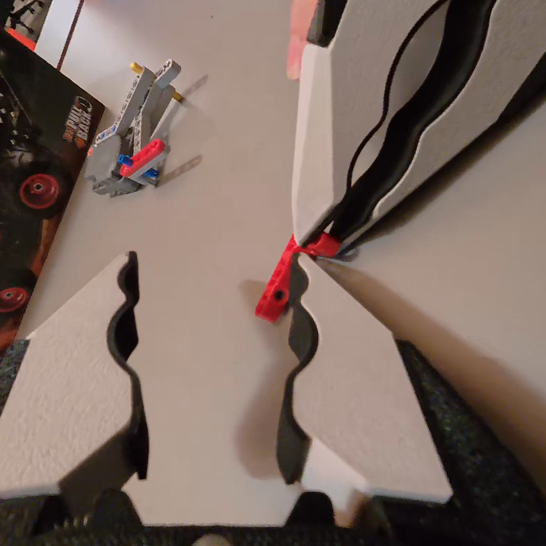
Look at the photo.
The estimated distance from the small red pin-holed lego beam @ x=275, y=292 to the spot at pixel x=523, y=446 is 9cm.
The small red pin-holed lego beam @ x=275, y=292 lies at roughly 16cm from the camera.
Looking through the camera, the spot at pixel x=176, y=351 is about 19cm away.
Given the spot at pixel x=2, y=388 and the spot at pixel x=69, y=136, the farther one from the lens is the spot at pixel x=69, y=136.
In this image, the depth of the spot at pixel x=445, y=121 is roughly 13cm.
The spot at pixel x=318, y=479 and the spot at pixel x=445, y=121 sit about 11cm from each other.
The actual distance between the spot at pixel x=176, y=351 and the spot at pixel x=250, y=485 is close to 7cm.
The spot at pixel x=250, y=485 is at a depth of 14cm.
